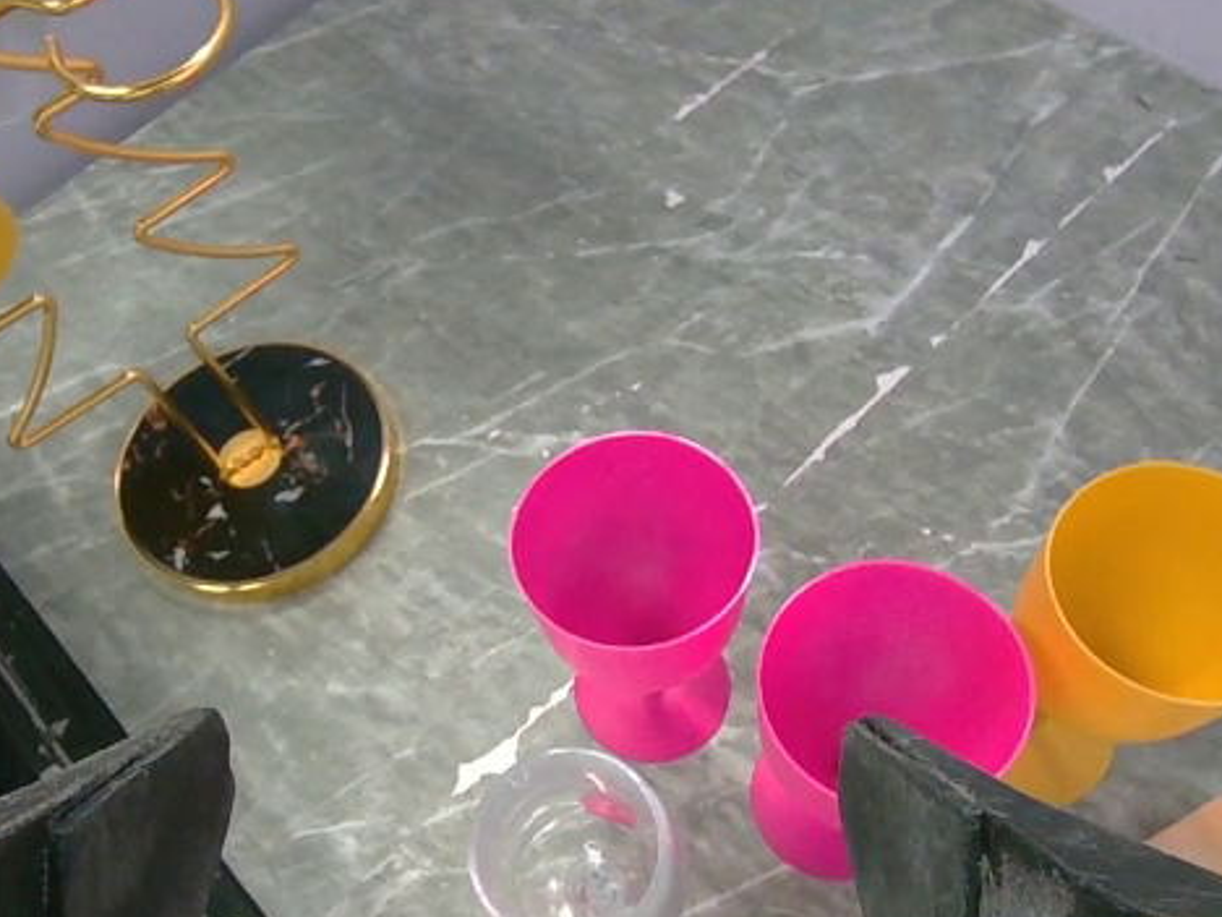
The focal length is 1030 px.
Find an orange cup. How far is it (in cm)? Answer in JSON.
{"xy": [1171, 607], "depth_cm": 37.8}
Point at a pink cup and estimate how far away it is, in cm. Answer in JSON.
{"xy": [899, 641], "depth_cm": 36.2}
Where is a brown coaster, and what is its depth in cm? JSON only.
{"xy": [1218, 837], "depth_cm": 43.2}
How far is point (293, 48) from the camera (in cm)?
70.8
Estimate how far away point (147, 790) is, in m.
0.116
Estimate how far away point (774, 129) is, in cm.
62.7
